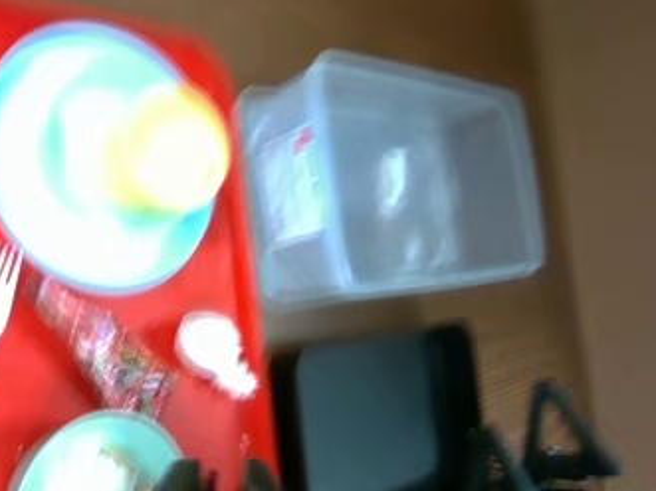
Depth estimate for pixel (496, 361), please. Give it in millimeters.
798
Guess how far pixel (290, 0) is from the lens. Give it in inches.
24.4
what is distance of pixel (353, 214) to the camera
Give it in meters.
0.640
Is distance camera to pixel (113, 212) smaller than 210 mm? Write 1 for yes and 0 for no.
0
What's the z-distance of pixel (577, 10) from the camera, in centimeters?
93.2
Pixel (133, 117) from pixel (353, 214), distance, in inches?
12.2
